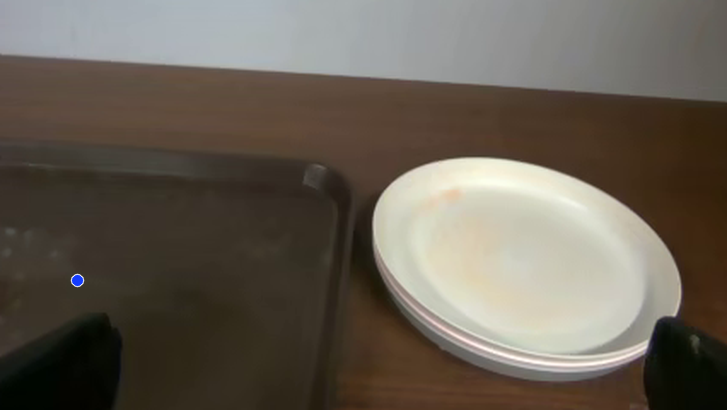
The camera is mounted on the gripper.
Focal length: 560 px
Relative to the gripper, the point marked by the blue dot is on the left.
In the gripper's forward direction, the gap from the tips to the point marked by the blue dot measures 19 cm.
